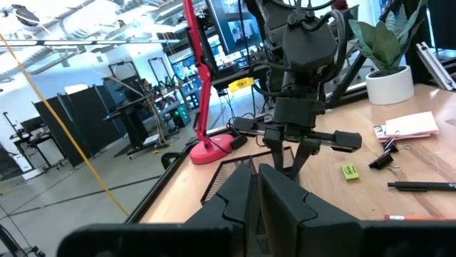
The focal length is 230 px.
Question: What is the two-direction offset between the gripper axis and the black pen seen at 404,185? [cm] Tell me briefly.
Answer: It's 22.7cm right and 12.1cm down in the gripper's frame.

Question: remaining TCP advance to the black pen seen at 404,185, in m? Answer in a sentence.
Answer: The fingertips would come level with the black pen seen at 404,185 after a forward move of 0.171m.

